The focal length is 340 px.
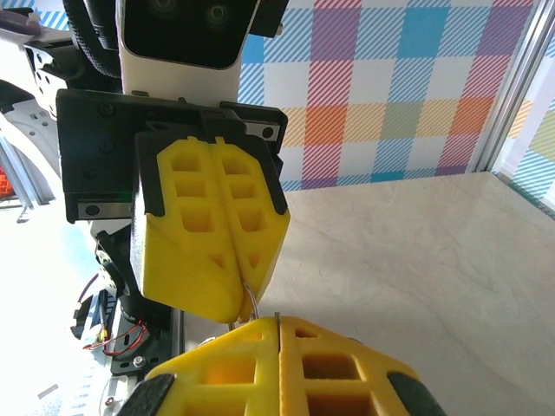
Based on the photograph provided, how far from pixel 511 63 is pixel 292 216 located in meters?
0.565

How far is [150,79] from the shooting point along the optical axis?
0.136 meters

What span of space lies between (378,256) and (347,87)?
1.108ft

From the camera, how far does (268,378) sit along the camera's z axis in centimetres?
6.3

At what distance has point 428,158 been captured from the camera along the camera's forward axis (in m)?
0.823

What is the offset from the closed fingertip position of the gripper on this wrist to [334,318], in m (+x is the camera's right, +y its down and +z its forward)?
(0.084, 0.118, 0.385)

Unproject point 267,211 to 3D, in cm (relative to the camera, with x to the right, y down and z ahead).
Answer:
(-0.2, 0.1, 11.8)

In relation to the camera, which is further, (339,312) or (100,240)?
(339,312)

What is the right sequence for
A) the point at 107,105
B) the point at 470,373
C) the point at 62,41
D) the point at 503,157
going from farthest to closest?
the point at 503,157, the point at 470,373, the point at 62,41, the point at 107,105

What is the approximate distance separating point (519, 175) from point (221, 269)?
0.877 metres

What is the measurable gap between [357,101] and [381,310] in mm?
422

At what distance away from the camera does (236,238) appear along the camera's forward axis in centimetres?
10.8

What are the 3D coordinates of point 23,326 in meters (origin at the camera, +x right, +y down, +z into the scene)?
(-0.341, 0.160, 0.460)

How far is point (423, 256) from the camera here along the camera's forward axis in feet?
1.890

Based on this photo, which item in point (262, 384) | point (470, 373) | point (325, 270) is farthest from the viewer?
point (325, 270)

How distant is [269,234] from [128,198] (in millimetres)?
80

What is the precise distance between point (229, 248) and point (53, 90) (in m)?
0.228

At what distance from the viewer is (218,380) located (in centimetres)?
7.4

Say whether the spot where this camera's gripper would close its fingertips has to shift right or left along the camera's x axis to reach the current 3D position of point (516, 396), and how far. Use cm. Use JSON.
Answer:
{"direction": "right", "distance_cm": 28.1}

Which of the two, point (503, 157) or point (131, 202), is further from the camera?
point (503, 157)

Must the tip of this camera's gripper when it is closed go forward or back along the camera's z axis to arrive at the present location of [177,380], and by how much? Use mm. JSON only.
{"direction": "back", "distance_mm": 30}

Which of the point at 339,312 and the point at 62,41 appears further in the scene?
the point at 339,312

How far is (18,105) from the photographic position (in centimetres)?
37.9

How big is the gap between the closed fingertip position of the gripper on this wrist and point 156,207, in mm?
52

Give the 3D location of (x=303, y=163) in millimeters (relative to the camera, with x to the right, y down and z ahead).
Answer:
(68, -102, 761)

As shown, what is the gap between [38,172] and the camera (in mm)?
654

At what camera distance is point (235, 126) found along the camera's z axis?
0.463ft
